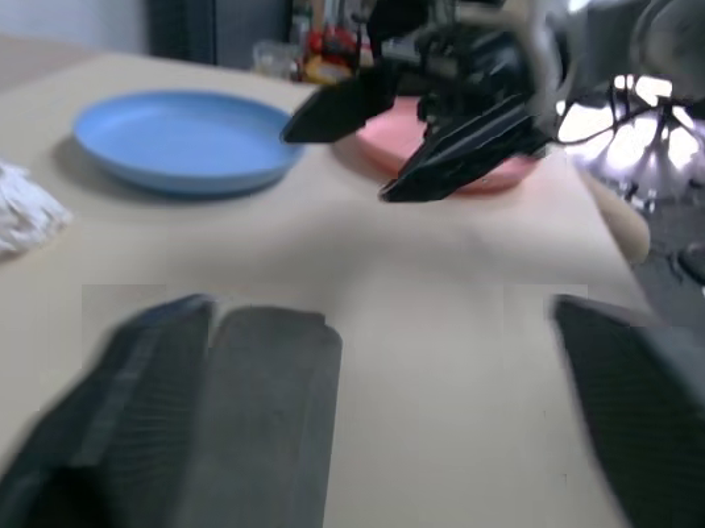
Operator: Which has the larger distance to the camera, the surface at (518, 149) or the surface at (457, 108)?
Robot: the surface at (457, 108)
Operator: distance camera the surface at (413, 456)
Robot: 22.4 cm
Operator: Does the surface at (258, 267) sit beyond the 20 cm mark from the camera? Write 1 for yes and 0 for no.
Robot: 1
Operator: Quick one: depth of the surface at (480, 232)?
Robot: 40.7 cm
